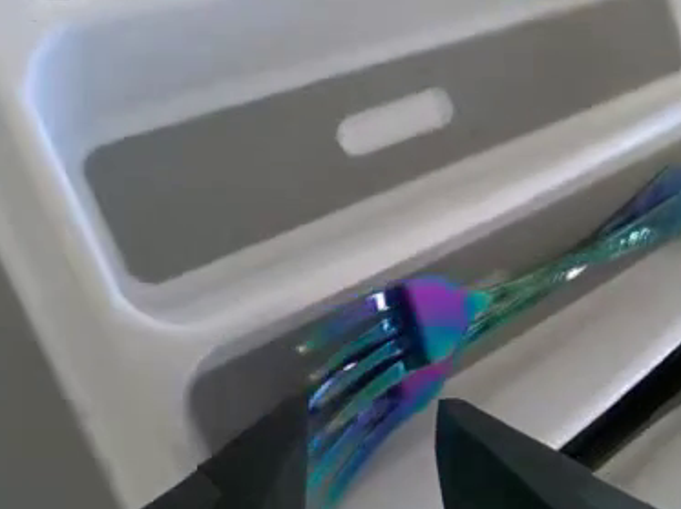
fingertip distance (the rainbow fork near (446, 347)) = 7 centimetres
